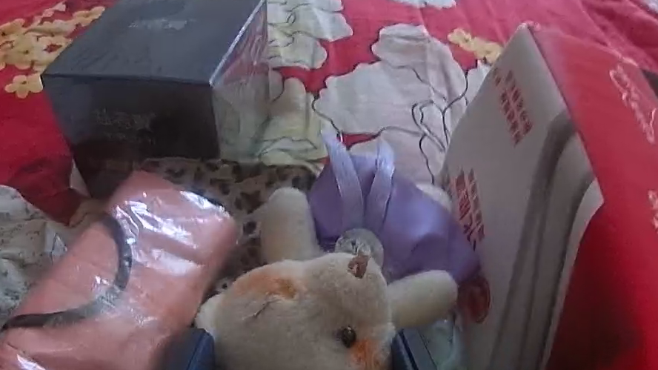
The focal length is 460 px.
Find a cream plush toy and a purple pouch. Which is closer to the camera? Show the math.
Cream plush toy: pixel (309, 329), depth ≈ 11.0 cm
Purple pouch: pixel (390, 220), depth ≈ 14.0 cm
Comparison: 11.0 < 14.0
Closer to the camera: cream plush toy
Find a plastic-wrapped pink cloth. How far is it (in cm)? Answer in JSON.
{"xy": [122, 299], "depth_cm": 11.2}
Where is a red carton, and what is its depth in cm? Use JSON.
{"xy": [650, 271], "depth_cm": 8.8}
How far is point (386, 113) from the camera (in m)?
0.222
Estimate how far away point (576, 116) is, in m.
0.114
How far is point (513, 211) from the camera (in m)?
0.133
